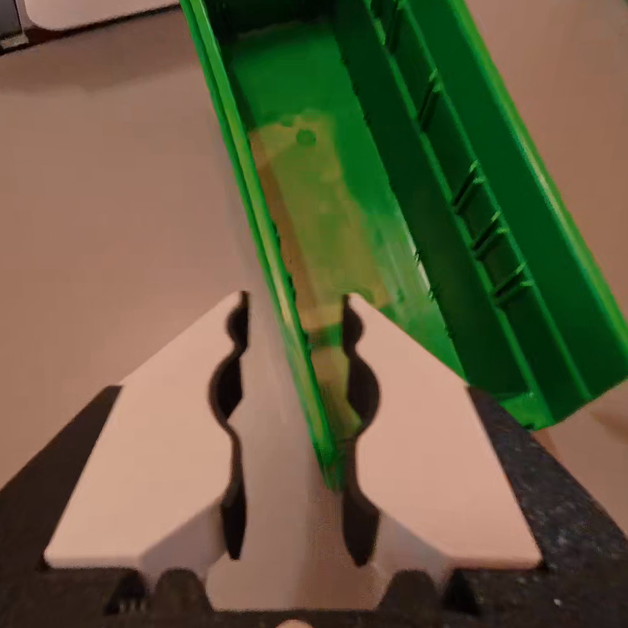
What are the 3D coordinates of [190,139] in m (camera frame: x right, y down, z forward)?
(-0.091, -0.124, 0.328)

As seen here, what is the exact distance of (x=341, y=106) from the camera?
0.961ft

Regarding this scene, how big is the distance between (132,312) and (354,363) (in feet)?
0.701

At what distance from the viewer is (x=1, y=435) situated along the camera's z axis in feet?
0.821

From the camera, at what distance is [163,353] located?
4.07 inches

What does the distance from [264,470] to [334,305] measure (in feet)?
0.336

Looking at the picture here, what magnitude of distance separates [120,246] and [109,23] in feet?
0.668

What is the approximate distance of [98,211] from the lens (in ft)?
1.004

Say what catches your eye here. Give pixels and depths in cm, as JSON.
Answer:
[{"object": "bin", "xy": [284, 72], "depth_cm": 29.9}]

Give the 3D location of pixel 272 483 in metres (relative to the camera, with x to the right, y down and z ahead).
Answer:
(-0.025, 0.096, 0.243)

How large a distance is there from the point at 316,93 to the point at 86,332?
8.30 inches

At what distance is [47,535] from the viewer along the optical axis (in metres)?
0.062

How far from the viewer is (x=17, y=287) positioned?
0.285 metres

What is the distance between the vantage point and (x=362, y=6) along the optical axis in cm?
25.3

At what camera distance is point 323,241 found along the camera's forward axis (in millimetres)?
266
